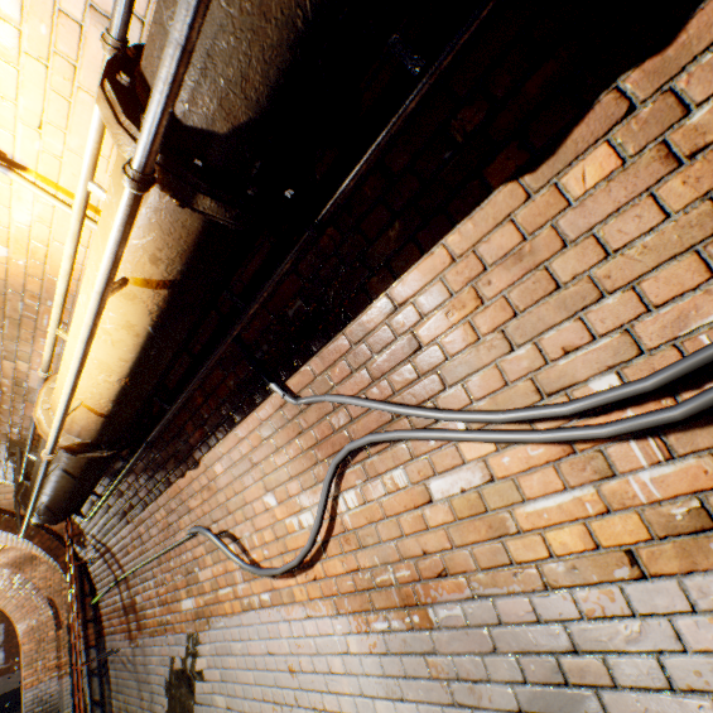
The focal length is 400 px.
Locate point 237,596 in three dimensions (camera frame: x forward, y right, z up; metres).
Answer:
(3.01, -0.87, -1.76)

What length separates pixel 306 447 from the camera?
223cm

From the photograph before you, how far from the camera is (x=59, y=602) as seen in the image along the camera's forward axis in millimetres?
10914

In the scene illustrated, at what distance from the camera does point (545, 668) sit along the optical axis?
1371 mm

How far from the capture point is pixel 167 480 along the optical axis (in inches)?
141

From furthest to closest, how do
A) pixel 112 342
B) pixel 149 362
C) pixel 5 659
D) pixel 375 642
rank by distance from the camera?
pixel 5 659 → pixel 375 642 → pixel 149 362 → pixel 112 342

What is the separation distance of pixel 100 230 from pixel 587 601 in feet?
6.38

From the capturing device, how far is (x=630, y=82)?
1.01 m

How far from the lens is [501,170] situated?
125cm

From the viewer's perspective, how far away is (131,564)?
16.2 feet

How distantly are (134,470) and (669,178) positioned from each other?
4.37 meters

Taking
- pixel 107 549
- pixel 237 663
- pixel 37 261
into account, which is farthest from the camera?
pixel 107 549

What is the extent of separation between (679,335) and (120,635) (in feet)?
23.8

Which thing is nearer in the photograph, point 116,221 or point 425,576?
point 116,221

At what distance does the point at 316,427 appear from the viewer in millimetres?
2139

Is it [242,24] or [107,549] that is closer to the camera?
[242,24]

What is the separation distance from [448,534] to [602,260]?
115 cm

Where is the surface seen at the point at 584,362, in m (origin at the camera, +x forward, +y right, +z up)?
(1.22, 0.69, -0.02)

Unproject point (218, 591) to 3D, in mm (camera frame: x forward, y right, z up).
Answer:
(3244, -1088, -1854)

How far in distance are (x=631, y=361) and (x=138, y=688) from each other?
6.64 m

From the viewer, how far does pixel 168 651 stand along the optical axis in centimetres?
419

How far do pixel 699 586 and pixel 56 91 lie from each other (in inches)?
109

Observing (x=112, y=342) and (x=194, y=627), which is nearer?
(x=112, y=342)
